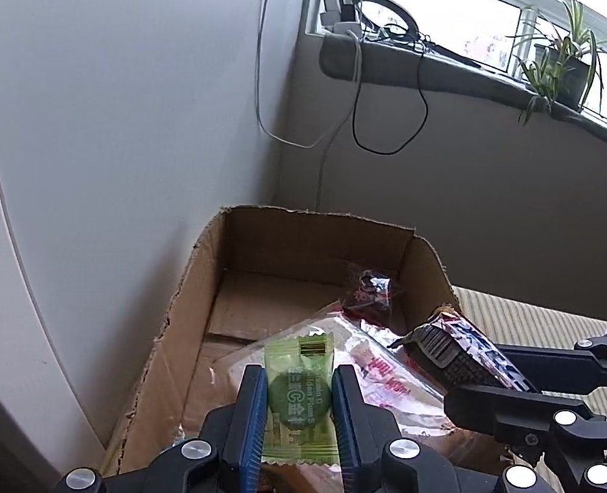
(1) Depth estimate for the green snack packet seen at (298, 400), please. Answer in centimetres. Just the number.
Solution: 11.1
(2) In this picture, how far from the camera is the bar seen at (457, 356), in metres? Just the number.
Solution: 0.129
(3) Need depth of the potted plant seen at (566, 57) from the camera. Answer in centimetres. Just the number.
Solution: 53.8
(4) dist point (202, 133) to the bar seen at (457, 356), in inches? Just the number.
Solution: 9.6
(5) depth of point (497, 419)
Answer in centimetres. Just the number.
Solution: 10.3
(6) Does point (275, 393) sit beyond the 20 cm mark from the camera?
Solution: Nope.
